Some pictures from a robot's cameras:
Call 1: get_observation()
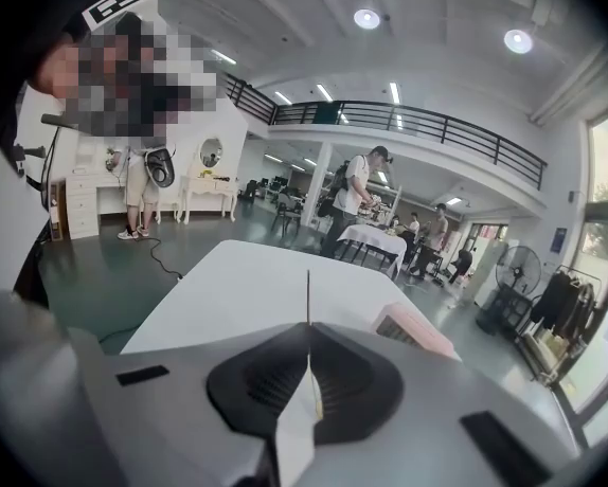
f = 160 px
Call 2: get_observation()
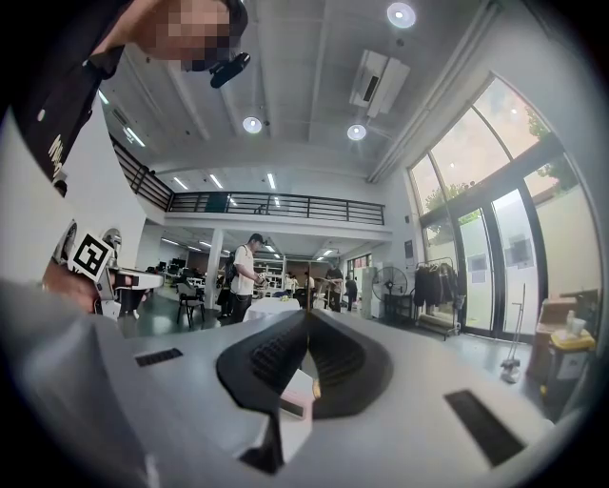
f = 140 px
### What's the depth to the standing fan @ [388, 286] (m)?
2.9

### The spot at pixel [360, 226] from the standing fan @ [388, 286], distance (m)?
2.0

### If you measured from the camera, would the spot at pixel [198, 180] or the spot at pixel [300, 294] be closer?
spot at pixel [300, 294]

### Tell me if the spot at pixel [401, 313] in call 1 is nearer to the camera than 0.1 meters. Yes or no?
No

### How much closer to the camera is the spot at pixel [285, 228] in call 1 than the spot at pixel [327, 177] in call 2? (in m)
1.5

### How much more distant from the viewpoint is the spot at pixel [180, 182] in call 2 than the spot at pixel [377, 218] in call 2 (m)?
1.4

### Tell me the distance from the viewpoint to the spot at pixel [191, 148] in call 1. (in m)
2.2

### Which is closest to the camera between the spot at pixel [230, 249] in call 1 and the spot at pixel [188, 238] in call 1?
spot at pixel [230, 249] in call 1

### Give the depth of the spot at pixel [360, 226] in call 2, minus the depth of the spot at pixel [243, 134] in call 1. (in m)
1.3

